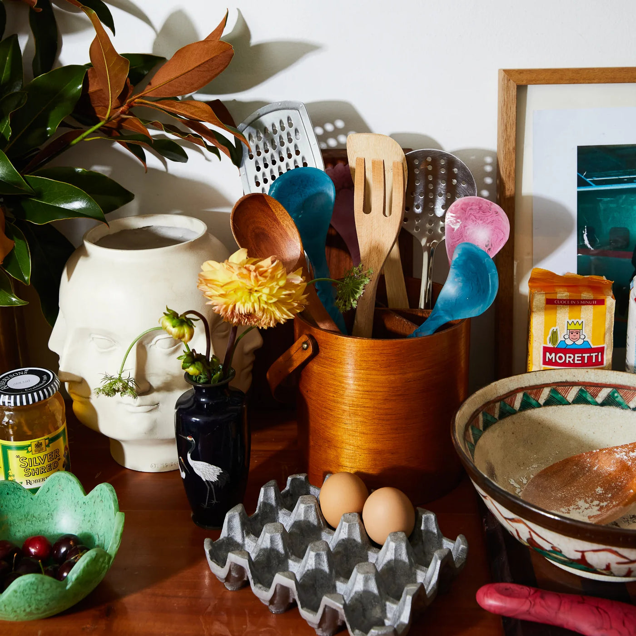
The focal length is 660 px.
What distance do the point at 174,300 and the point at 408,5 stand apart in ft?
1.47

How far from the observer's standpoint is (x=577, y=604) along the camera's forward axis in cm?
54

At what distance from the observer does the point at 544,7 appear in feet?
2.56

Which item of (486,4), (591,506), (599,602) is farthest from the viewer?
(486,4)

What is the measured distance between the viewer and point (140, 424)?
2.44 ft

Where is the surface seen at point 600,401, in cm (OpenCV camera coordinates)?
(30, 9, 71)

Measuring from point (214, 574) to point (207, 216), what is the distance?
1.55 ft

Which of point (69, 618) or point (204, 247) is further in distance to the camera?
point (204, 247)

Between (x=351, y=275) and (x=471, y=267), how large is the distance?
0.41 feet

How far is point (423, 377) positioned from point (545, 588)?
224 mm

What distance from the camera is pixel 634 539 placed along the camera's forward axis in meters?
0.49

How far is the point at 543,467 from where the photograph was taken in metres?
0.71

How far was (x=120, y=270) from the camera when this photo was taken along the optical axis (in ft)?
2.32

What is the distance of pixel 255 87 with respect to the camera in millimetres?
831

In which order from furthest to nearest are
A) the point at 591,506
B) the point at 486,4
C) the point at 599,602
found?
the point at 486,4, the point at 591,506, the point at 599,602

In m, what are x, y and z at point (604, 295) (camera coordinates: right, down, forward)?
(0.33, -0.03, 0.76)

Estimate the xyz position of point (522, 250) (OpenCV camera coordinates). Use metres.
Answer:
(0.26, -0.09, 0.85)

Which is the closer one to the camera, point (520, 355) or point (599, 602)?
point (599, 602)

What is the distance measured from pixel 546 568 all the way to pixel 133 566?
401 mm

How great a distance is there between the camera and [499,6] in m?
0.78

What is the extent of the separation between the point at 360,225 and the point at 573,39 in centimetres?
35

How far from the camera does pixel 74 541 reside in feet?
2.05

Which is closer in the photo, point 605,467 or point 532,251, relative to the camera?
point 605,467
